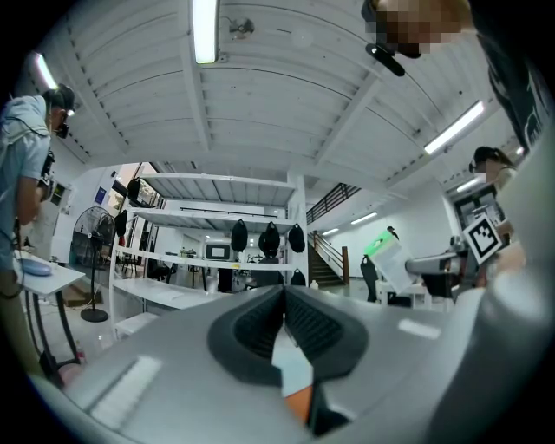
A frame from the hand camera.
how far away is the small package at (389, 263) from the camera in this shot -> around 21.9cm
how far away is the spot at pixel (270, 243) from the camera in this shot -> around 109.4cm
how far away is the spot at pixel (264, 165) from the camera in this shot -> around 211.6cm
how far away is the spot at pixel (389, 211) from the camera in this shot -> around 379.8cm
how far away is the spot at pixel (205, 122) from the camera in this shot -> around 145.5cm
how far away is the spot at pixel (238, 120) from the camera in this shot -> around 160.3cm
